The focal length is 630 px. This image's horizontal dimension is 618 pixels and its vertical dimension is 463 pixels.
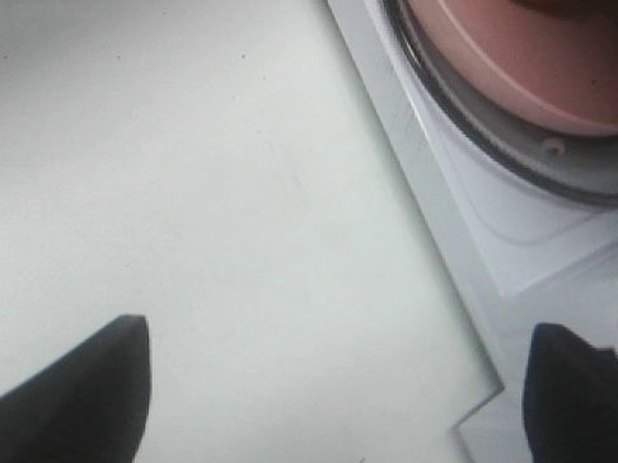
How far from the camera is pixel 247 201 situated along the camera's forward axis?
0.298 meters

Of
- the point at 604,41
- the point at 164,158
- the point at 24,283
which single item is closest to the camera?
the point at 24,283

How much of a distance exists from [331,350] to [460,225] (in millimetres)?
83

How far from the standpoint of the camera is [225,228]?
291 millimetres

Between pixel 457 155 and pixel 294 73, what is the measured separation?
9.6 centimetres

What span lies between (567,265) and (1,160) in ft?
0.827

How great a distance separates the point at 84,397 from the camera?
0.090 metres

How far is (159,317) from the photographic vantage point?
0.271m

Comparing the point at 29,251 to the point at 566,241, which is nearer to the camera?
the point at 29,251

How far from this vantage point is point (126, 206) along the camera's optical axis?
278 mm

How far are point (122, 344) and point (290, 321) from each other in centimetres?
19.2

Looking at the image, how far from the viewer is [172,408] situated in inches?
10.43

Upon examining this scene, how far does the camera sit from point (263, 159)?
1.009 ft

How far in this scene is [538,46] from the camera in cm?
32.2

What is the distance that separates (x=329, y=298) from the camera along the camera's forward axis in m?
0.303

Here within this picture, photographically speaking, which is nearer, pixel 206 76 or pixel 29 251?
pixel 29 251

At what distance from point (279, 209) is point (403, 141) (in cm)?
6.9

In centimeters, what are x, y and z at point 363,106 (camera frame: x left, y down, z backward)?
(-2.9, -6.7, -33.7)

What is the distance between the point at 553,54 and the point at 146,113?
0.208 m

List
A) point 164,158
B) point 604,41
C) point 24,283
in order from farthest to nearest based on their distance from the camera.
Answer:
point 604,41
point 164,158
point 24,283

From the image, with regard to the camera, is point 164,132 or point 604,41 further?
point 604,41

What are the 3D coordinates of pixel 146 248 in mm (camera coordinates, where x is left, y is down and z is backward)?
(69, 7, -276)

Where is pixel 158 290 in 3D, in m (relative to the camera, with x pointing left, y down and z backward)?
(0.063, 0.025, -0.273)
